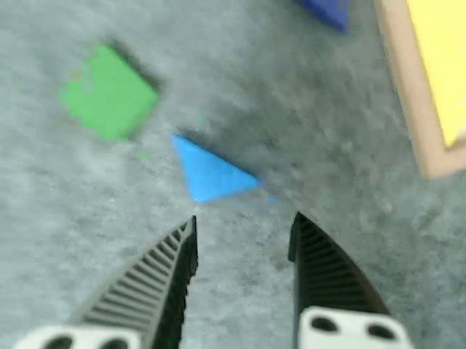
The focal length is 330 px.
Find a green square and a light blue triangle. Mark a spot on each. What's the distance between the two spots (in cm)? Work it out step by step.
Green square: pixel (110, 100), depth ≈ 14.9 cm
Light blue triangle: pixel (212, 175), depth ≈ 15.4 cm
Difference in the image plane ≈ 5.7 cm
Depth difference = 15.4 - 14.9 = 0.5 cm
Total distance = √(difference in the image plane² + depth difference²) = √(5.7² + 0.5²) = 5.7 cm
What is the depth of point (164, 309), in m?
0.082
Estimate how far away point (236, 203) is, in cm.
16.2
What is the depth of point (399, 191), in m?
0.157
